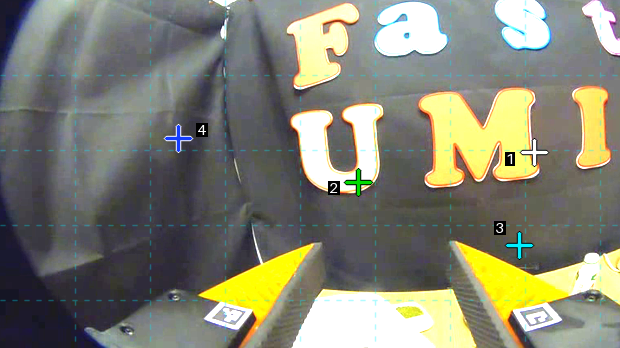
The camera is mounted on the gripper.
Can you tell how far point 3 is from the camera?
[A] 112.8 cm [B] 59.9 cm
[B]
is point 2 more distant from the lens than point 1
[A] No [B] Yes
[B]
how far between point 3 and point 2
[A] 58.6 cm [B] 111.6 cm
[A]
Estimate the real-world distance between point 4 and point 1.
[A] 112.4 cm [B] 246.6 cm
[A]
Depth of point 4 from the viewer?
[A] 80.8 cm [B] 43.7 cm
[A]
